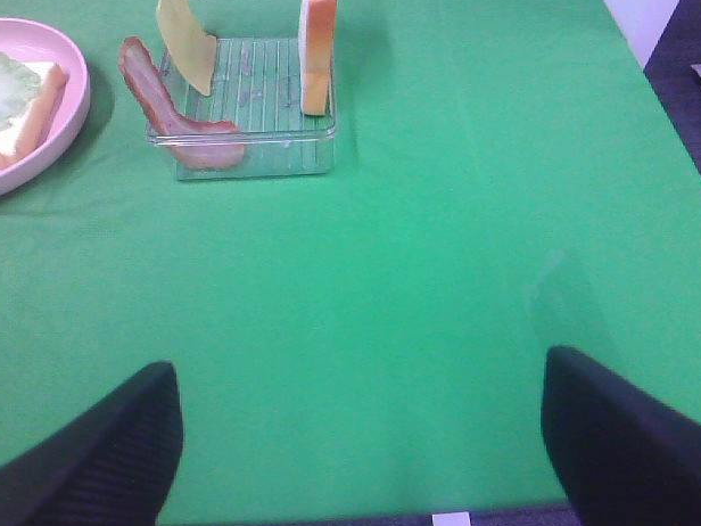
How far does pixel (x=355, y=199) sit from the cheese slice at (x=184, y=44)? Tell me briefly.
Straight line: 0.195 meters.
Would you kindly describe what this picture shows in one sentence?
A clear tray holding a long reddish item and two upright slice-like pieces sits on a green surface, with part of a pink plate of food at the left and dark gripper fingers at the bottom.
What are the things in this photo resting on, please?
They are resting on a flat, plain green surface.
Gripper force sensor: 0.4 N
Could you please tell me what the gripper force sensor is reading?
It reads 0.4 N.
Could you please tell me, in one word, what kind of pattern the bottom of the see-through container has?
Ridges
